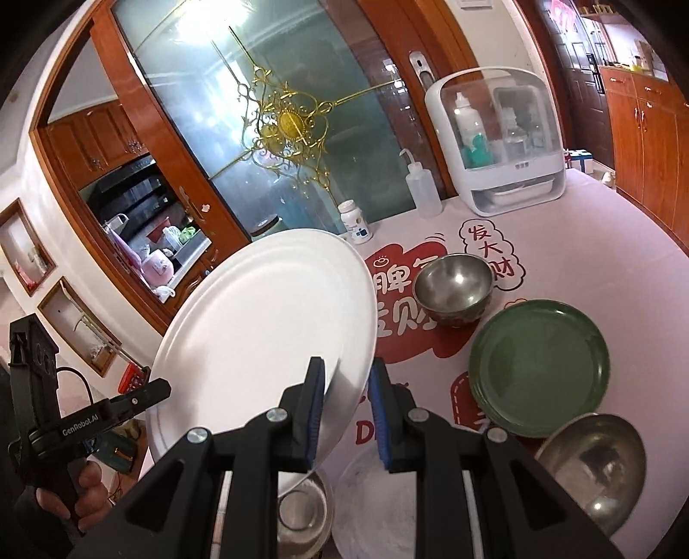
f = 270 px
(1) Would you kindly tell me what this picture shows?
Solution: It shows a black gripper holding a white plate over a table set with bowls, plates and bottles in a home.
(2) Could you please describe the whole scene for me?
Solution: A black gripper is holding a white plate above a table with a pale pink cover printed with red Chinese characters. On the table are metal bowls, a green plate, white bottles and a white case with a clear front holding more bottles. Behind it are wood-framed glass doors with a gold ornament, a kitchen area and wooden cabinets.
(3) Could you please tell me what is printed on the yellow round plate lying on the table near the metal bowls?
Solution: That plate is green, and it looks plain.
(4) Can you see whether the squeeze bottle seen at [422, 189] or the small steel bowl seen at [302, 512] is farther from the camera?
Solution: squeeze bottle
